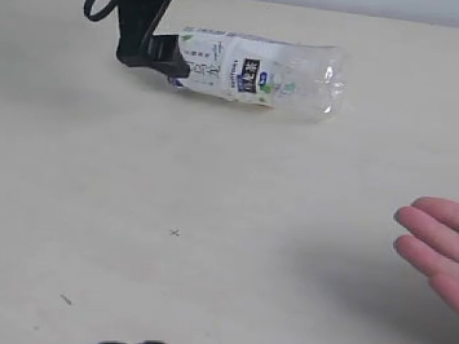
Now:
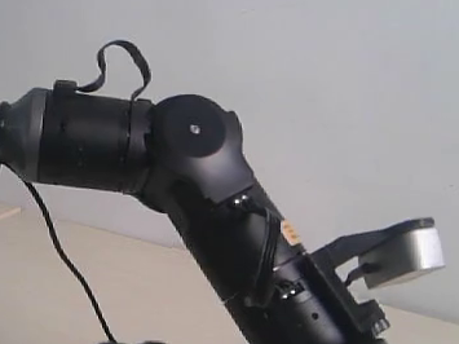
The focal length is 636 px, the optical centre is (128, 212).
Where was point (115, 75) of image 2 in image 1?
out of view
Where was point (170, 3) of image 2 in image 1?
out of view
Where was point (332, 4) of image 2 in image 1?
out of view
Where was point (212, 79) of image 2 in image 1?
out of view
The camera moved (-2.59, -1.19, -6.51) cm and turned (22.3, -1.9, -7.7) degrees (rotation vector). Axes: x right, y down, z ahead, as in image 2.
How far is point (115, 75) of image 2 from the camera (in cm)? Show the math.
In image 1: out of view, so can't triangulate
Depth by eye: about 87.8 cm
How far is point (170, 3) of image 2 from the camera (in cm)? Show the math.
In image 1: out of view, so can't triangulate
Depth by eye: about 78.2 cm
